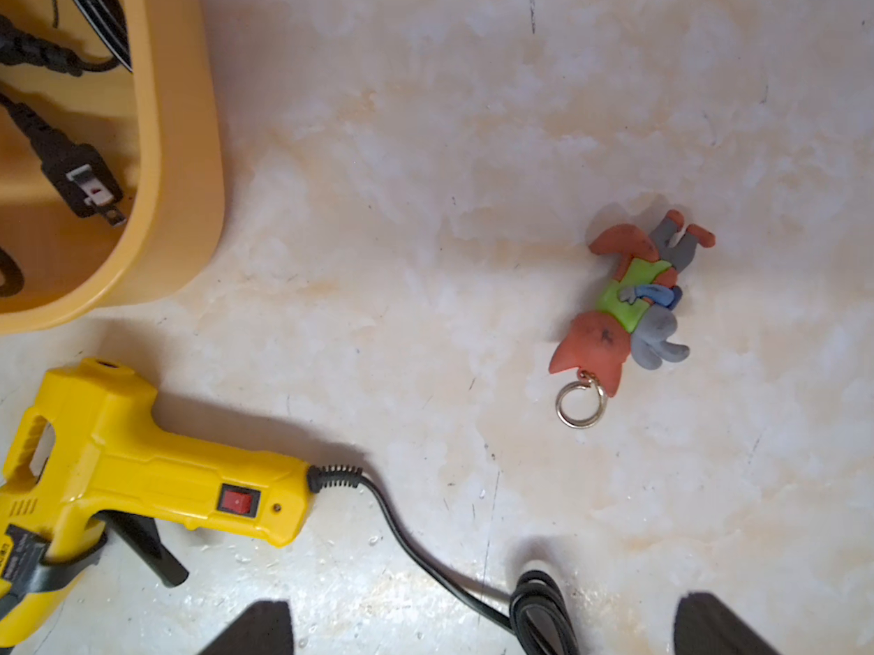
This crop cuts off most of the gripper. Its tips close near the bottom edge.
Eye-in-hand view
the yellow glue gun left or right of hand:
left
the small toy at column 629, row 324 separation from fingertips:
5 in
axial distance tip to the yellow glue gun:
3 in
